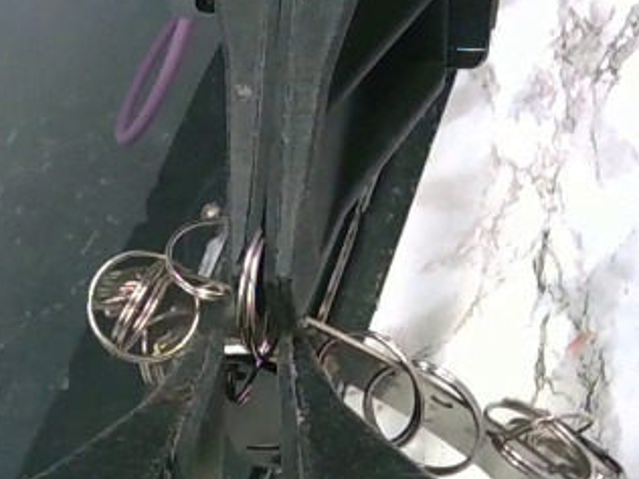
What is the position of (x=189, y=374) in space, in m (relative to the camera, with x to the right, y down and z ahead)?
(-0.020, 0.021, 0.122)

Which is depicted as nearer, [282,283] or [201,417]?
[201,417]

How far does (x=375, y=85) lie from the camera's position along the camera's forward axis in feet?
0.571

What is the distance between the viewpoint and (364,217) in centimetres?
39.7

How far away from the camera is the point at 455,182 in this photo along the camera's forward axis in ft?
1.269

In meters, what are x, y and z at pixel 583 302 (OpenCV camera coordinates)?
(0.110, 0.026, 0.335)

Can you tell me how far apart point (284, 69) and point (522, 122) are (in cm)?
27.6

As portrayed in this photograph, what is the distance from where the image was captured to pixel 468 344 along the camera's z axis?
13.56 inches

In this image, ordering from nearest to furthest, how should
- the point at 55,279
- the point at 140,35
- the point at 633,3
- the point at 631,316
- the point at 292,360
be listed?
1. the point at 292,360
2. the point at 631,316
3. the point at 633,3
4. the point at 55,279
5. the point at 140,35

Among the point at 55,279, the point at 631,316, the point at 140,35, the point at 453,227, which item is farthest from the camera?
the point at 140,35

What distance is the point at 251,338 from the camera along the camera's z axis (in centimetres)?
14.5

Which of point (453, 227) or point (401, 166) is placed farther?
point (401, 166)

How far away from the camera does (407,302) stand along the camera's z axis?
1.196 feet

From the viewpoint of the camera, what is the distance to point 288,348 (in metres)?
0.138

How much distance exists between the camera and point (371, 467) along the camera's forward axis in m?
0.086

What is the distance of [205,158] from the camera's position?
451mm

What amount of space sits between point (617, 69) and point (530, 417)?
17.7 cm

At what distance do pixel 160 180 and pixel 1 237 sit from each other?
0.113 meters

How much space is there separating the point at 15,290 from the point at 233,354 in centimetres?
34.7

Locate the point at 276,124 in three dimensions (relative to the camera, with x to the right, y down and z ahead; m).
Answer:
(-0.008, -0.020, 0.137)

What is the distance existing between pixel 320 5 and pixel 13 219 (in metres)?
0.404

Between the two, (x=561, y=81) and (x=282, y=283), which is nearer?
(x=282, y=283)

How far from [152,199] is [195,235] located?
4.3cm
